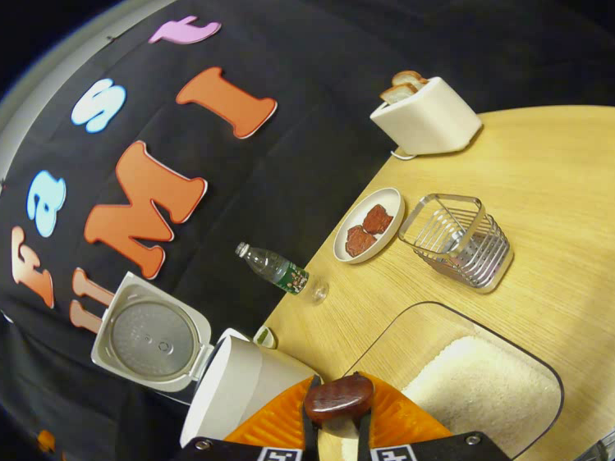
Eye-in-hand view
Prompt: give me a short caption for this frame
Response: Orange gripper holding a dark reddish-brown object over a tabletop kitchen scene.

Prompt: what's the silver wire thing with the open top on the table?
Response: It's a small metal wire basket.

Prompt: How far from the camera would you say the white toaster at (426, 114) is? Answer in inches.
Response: 16.1

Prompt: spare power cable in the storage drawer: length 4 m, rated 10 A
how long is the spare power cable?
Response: 4 m

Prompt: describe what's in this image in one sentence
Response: A tilted wrist-camera view of a wooden table with a toaster, a bowl of brown food, a wire basket, a bottle, an open white cooker and a clear tray of white grains, with an orange-fingered gripper in front and colourful letters on a black cloth behind.

